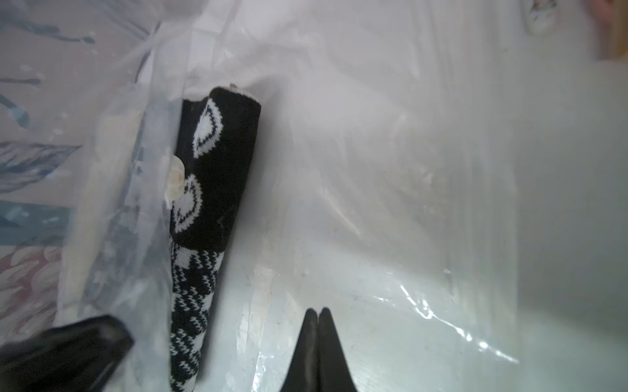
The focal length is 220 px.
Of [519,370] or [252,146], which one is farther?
[252,146]

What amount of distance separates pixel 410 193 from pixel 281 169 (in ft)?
0.422

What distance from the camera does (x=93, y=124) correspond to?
0.541 m

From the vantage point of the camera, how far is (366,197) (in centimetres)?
18.3

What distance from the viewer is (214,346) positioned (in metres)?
0.232

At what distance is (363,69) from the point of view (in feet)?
0.687

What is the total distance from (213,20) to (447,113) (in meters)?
0.427

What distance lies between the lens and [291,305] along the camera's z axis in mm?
198

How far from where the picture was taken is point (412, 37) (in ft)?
0.631

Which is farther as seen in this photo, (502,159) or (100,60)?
(100,60)

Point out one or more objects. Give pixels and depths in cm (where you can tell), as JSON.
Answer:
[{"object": "scarf", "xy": [217, 163], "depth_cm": 21.9}, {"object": "film", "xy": [407, 170]}]

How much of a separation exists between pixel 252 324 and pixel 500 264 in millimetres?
208

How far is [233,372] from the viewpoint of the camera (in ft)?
0.705

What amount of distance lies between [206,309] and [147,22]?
0.712 m

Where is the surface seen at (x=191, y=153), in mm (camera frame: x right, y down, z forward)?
(-134, -42, 240)

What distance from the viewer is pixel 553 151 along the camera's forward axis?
0.133m

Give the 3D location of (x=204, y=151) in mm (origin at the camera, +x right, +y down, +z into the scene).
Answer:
(-110, -41, 222)
